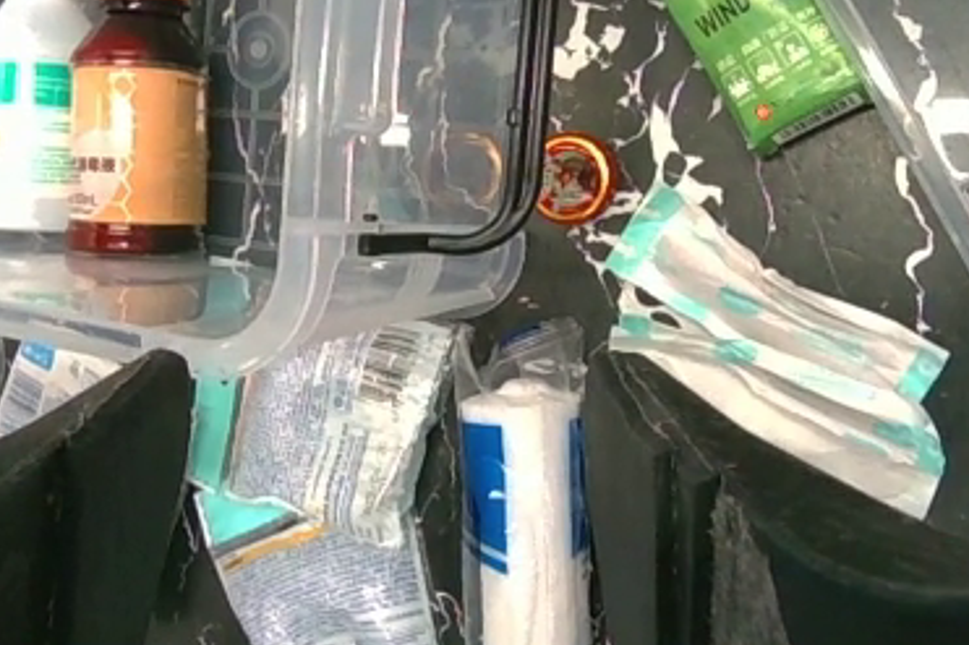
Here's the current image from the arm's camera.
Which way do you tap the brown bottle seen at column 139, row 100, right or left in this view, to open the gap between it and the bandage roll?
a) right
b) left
b) left
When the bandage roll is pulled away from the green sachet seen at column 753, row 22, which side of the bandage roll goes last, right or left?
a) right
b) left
a) right
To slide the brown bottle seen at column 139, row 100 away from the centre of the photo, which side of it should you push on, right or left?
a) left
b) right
b) right
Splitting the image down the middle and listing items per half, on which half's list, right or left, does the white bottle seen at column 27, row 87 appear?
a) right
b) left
b) left
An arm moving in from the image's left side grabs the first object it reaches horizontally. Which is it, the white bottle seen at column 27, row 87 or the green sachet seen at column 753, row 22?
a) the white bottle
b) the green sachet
a) the white bottle
